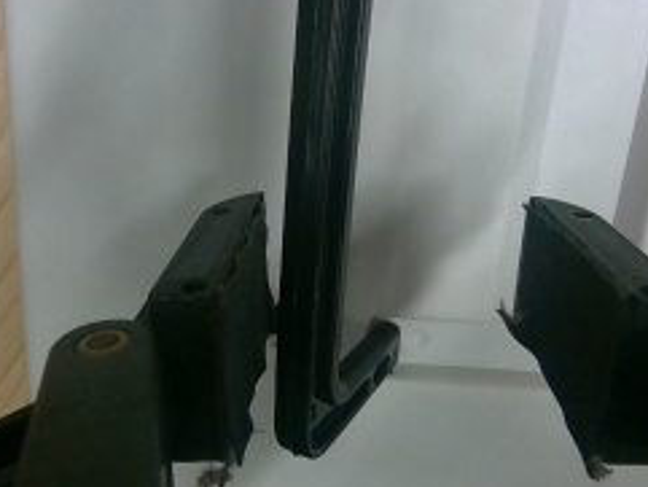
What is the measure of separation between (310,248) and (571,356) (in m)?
0.04

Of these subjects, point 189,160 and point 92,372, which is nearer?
point 92,372

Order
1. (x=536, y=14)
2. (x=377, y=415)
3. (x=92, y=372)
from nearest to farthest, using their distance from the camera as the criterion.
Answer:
(x=92, y=372) < (x=536, y=14) < (x=377, y=415)

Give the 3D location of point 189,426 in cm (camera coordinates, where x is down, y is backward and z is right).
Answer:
(2.4, -7.8, -1.8)

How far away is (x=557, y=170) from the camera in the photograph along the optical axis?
0.13m

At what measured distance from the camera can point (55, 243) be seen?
144 millimetres

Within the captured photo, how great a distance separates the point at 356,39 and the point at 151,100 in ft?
0.24

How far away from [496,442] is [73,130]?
5.11 inches

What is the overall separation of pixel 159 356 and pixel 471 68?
3.64 inches

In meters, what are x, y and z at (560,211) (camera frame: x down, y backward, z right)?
(-0.005, -0.095, 0.039)

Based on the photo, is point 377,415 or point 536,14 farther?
point 377,415

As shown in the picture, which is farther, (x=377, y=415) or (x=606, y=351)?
(x=377, y=415)

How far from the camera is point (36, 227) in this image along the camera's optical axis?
14.3 centimetres

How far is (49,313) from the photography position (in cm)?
14.2

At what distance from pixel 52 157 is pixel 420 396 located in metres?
0.11

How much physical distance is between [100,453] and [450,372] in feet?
0.35

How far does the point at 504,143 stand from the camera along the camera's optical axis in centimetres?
13.2

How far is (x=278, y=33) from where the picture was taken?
0.13m

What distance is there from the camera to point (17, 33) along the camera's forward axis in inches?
5.14

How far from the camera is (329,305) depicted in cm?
8.4

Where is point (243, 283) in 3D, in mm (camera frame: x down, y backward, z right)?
(6, -84, -11)

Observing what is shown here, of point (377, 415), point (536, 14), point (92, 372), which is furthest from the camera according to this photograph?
point (377, 415)

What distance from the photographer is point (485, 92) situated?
12.9 centimetres
